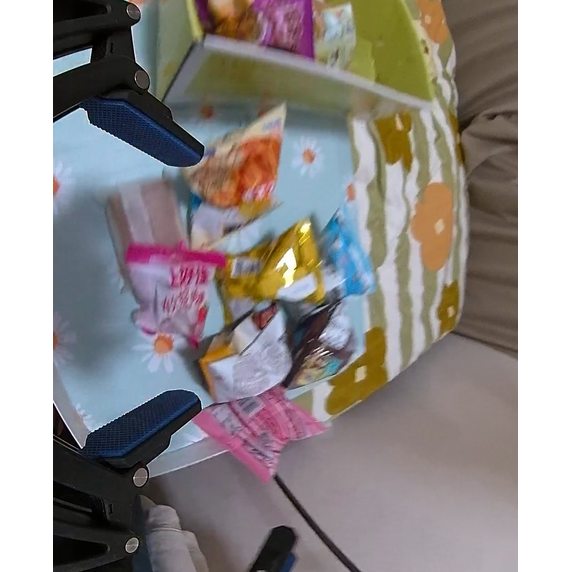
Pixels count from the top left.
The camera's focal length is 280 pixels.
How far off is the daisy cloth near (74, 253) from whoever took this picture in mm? approximately 200 mm
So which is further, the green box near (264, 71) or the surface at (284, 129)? the surface at (284, 129)
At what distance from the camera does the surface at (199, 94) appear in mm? approximately 202 mm
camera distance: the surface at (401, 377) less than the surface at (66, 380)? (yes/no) no
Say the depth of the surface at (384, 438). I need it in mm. approximately 747 mm
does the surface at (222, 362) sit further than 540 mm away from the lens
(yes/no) no
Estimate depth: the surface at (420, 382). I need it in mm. approximately 960 mm
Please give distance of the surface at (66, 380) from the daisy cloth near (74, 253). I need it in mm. approximately 131 mm
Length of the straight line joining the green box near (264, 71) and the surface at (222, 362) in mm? approximately 247 mm
